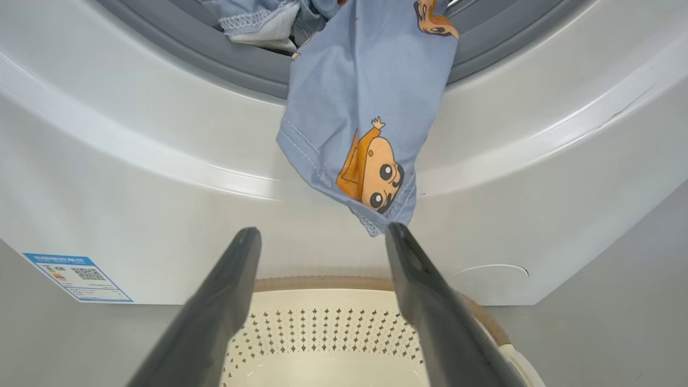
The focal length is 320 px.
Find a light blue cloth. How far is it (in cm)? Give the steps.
Pixel: (372, 64)
Endpoints: (291, 65), (440, 104)
Span in the image = sqrt((440 - 291)**2 + (104 - 65)**2) = 154 px
Real span ~ 8.0 cm
Depth = focal length * real span / span in the image = 320 * 8.0 / 154 = 16.6 cm
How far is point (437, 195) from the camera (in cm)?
23.7
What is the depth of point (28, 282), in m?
0.41
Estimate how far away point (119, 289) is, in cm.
34.8
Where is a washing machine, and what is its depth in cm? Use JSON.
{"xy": [102, 111], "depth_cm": 19.3}
